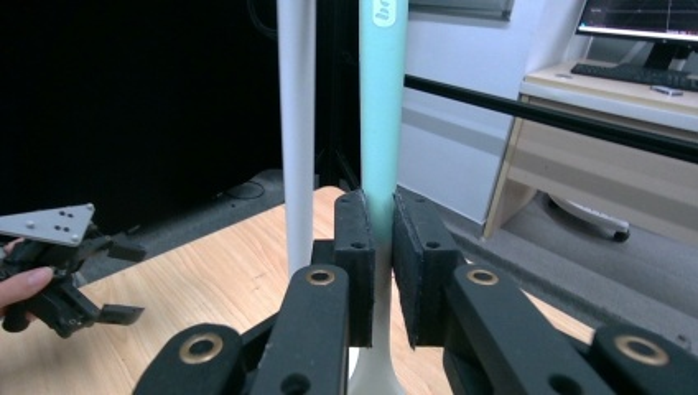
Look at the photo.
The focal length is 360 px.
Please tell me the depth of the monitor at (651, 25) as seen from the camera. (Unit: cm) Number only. 132.1
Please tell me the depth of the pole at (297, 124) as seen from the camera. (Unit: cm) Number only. 20.0
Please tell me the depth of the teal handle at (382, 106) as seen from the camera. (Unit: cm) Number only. 8.9
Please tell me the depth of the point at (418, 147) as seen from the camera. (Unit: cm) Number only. 177.3
